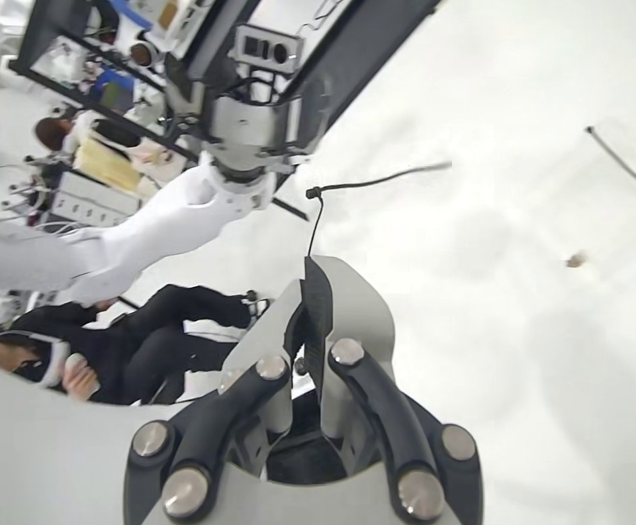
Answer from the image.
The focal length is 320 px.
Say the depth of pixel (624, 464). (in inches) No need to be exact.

9 inches

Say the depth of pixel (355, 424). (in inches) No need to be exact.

3 inches

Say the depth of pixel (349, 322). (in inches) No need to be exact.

4 inches

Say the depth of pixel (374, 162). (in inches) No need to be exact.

19 inches

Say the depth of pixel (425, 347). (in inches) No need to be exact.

14 inches

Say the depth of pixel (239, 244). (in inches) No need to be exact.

67 inches

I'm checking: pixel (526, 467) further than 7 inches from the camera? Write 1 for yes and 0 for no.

1

